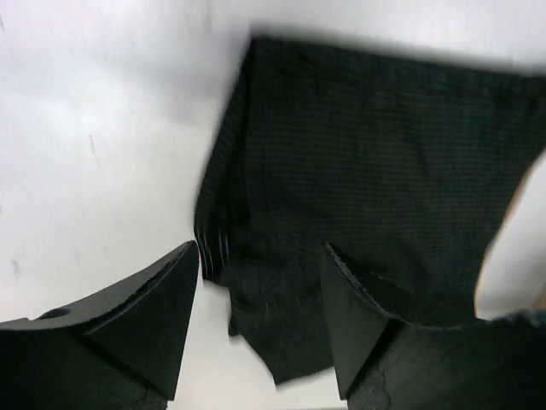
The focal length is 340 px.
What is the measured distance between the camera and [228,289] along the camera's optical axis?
27.2 centimetres

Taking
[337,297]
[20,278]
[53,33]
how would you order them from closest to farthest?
[337,297], [53,33], [20,278]

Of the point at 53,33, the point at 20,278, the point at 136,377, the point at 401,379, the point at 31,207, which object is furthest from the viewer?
the point at 20,278

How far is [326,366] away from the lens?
36.5cm

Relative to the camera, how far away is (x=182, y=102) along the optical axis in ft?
0.644

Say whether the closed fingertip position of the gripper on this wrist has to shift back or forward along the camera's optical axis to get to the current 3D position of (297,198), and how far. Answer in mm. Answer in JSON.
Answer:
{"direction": "forward", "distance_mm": 88}

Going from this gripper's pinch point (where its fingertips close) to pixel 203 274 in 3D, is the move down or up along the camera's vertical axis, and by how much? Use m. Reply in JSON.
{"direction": "down", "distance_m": 0.035}

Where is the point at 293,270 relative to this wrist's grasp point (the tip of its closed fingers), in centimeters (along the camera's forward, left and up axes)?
(11.8, -2.2, -3.2)

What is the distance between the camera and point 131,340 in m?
0.079

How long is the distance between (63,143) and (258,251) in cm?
14.5

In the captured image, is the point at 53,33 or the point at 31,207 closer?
the point at 53,33

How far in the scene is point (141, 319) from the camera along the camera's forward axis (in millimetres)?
84

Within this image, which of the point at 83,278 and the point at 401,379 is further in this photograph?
the point at 83,278

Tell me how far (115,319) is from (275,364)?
308 millimetres

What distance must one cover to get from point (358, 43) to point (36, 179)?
213 millimetres

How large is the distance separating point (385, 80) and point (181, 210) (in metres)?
0.160

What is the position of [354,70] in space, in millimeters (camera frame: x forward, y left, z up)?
(202, -50, 84)

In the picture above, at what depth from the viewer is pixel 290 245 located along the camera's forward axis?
255mm

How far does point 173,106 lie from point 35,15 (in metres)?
0.075

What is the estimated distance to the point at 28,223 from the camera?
222mm

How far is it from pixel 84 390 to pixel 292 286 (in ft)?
0.729

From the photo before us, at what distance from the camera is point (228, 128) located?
20.8cm

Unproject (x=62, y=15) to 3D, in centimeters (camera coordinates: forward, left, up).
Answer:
(16.3, 10.2, 9.5)

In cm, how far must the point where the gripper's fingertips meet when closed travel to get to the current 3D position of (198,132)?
9.6

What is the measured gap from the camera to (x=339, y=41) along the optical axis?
192 millimetres

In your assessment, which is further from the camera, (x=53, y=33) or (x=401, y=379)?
(x=53, y=33)

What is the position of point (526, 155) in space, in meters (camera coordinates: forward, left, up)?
(0.261, -0.201, 0.042)
